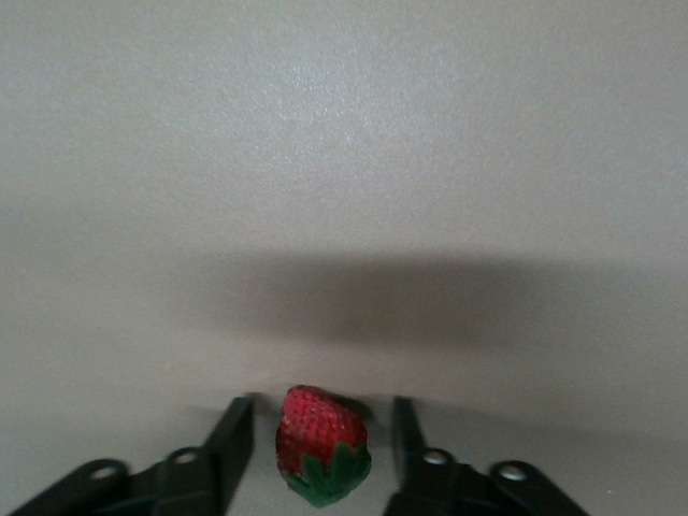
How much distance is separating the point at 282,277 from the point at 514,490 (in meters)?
0.094

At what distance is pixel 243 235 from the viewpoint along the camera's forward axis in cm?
14.7

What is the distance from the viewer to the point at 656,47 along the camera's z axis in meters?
0.129

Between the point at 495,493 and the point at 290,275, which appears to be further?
the point at 290,275

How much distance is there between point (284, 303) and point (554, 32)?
0.125m

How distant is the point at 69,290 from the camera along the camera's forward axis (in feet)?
0.508

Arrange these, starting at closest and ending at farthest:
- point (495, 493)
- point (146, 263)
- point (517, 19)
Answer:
point (495, 493) → point (517, 19) → point (146, 263)

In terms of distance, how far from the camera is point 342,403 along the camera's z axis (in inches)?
6.04

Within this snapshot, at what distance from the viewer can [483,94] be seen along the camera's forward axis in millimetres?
134

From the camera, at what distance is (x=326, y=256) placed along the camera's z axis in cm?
14.6

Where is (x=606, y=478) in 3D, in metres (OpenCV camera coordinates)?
(0.094, 0.079, 0.150)

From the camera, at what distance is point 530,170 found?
0.137 metres

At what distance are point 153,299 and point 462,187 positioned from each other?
0.386ft

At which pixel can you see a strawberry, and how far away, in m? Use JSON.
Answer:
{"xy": [318, 446], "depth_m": 0.134}

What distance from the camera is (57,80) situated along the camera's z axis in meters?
0.144

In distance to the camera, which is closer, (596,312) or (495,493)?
(495,493)

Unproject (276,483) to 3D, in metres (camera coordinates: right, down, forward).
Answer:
(-0.027, 0.085, 0.160)
